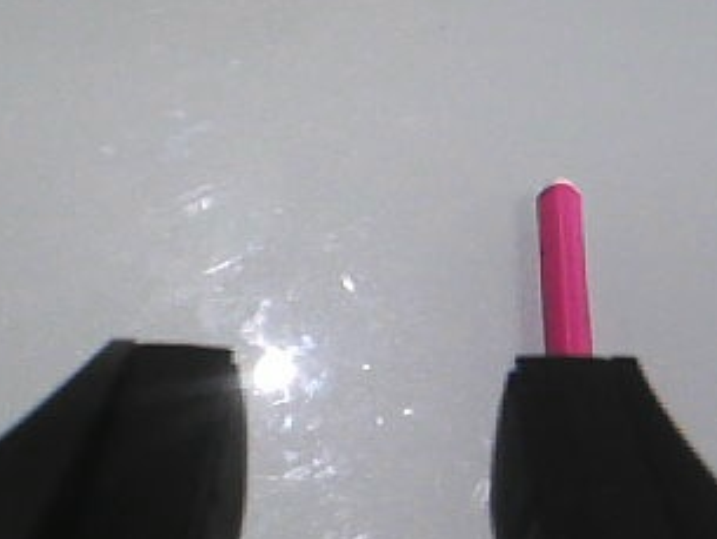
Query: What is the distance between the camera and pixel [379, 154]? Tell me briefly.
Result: It's roughly 43.7 centimetres from the lens.
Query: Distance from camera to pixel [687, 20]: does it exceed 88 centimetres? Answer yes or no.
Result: No
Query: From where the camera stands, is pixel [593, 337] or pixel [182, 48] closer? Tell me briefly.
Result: Pixel [593, 337] sits closer.
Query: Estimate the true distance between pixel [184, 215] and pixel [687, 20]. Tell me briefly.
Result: 22.5 centimetres or so.
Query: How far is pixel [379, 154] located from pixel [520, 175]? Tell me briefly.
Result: 5.4 centimetres or so.
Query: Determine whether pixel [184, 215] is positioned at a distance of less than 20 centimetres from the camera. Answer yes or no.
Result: No
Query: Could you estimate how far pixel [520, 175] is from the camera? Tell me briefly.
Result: It's 42.9 centimetres away.
